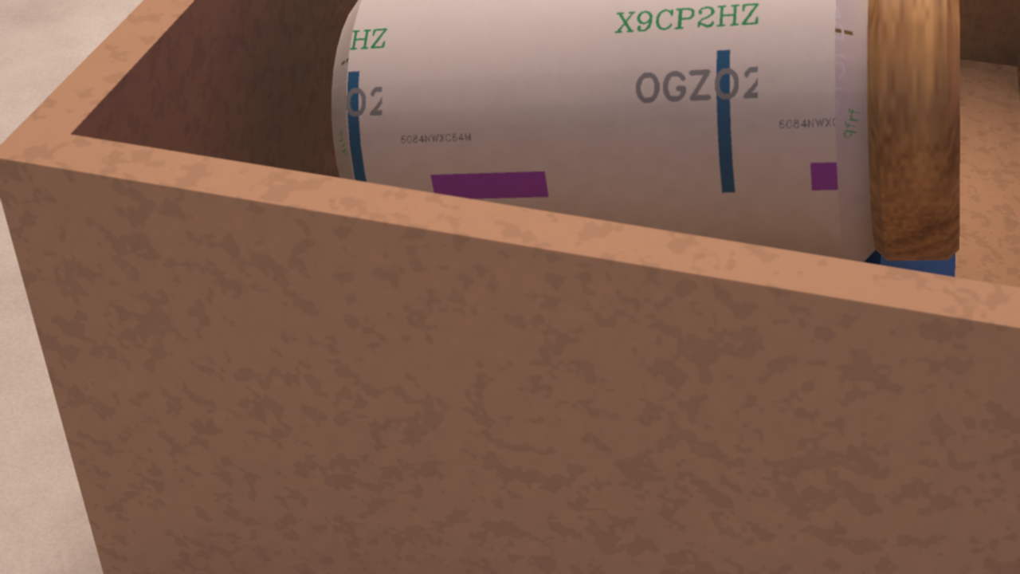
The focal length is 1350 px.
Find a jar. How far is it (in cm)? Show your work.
Position in the image: (669, 114)
Opposite edges: (332, 131), (959, 131)
Span in the image = 959 − 332 = 627 px
True span ≈ 11.5 cm
Distance = focal length × true span / span in the image = 1350 × 11.5 / 627 = 24.8 cm
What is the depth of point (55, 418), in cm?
33.0
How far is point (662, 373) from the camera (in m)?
0.20
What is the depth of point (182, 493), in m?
0.25
